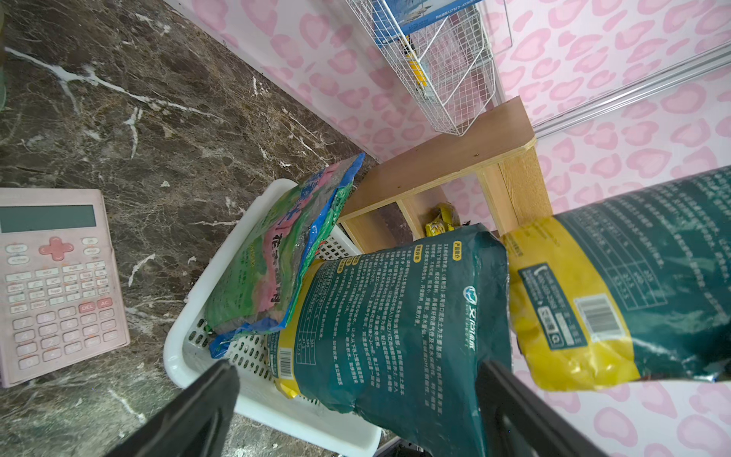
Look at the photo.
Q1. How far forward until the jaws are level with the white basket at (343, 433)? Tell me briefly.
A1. The white basket at (343, 433): 13 cm.

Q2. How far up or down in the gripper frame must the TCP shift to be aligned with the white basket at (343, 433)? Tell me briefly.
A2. It's 31 cm down.

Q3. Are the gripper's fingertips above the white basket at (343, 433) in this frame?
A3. Yes.

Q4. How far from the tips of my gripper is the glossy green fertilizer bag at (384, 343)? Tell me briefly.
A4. I'd put it at 15 cm.

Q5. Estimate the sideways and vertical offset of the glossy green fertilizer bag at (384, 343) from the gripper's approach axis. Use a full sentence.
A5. Move the gripper 3 cm to the right and 11 cm down.

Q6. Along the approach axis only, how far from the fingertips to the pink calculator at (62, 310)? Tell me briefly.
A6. 12 cm along the approach axis.

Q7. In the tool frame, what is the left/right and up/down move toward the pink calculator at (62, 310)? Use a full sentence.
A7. Move the gripper 28 cm to the left and 8 cm down.

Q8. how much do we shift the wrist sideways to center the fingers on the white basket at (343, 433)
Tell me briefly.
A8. My estimate is 2 cm to the left.

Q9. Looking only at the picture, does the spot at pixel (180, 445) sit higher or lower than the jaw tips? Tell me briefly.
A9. The spot at pixel (180, 445) is lower in the picture.

